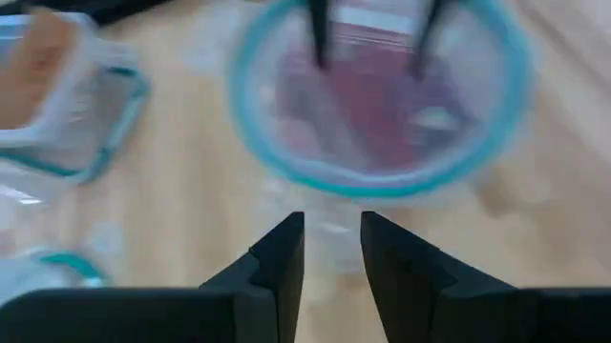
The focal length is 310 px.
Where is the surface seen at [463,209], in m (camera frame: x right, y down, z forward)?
(0.115, 0.027, 0.228)

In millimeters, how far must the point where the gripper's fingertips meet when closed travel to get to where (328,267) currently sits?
127

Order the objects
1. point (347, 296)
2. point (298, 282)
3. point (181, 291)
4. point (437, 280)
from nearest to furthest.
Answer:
point (181, 291)
point (437, 280)
point (298, 282)
point (347, 296)

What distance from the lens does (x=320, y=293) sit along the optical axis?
0.22 metres

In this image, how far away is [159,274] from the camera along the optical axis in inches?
9.69

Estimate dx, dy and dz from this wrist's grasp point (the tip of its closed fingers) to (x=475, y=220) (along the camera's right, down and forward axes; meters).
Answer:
(0.112, 0.015, 0.113)

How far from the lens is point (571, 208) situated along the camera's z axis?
0.21 metres

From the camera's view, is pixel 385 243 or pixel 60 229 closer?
pixel 385 243

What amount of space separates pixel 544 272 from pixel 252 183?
0.22 m

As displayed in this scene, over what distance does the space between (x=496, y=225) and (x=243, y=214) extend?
0.19 meters

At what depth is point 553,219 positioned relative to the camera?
214 millimetres

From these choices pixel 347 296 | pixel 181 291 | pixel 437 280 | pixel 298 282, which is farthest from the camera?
pixel 347 296

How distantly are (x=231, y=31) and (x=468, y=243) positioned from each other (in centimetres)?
31.3

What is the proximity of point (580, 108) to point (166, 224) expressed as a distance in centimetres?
34.7

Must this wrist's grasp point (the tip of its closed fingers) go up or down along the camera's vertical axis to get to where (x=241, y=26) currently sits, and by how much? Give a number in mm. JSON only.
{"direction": "up", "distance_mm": 183}

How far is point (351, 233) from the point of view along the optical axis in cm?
23.1

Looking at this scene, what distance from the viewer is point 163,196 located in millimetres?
275

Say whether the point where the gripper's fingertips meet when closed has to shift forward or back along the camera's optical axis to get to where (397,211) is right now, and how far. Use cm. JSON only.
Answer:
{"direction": "forward", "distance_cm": 12.3}

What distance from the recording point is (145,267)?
251 mm

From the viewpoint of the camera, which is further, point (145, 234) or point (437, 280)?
point (145, 234)

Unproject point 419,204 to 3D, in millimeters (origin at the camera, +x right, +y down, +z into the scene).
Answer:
(84, 24, 233)

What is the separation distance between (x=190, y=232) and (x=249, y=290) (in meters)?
0.22

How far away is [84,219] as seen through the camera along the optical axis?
27.9cm

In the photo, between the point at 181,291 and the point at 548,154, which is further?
the point at 548,154

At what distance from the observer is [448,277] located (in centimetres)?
6.1

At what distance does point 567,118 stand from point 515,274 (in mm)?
130

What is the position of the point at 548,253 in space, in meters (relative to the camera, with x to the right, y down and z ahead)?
(0.162, 0.054, 0.206)
